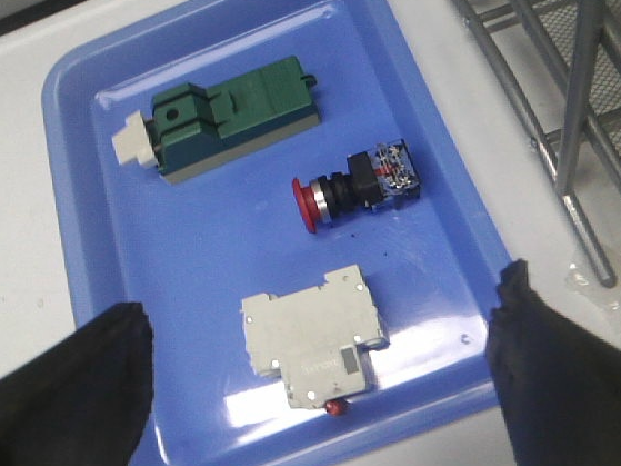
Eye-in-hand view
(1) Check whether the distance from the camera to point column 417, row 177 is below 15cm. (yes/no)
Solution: no
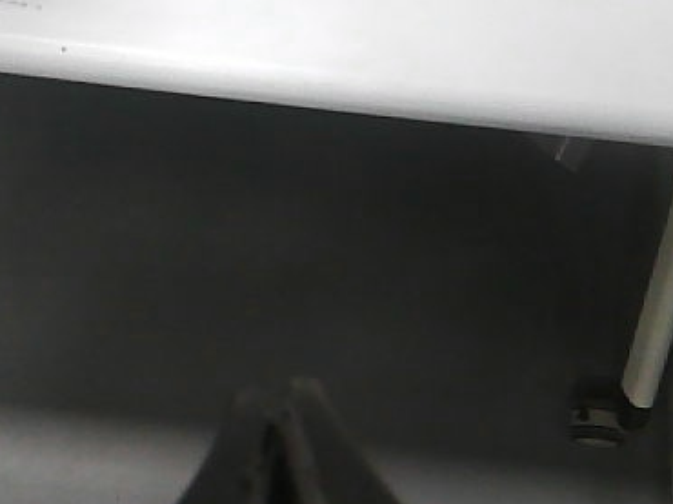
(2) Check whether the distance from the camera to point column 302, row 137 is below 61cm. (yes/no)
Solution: no
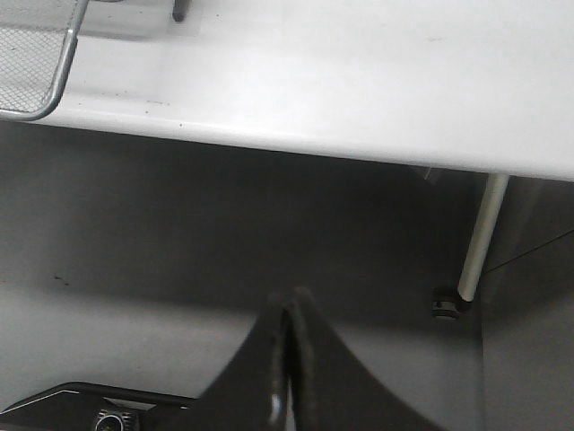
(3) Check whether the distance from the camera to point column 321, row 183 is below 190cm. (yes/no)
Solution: yes
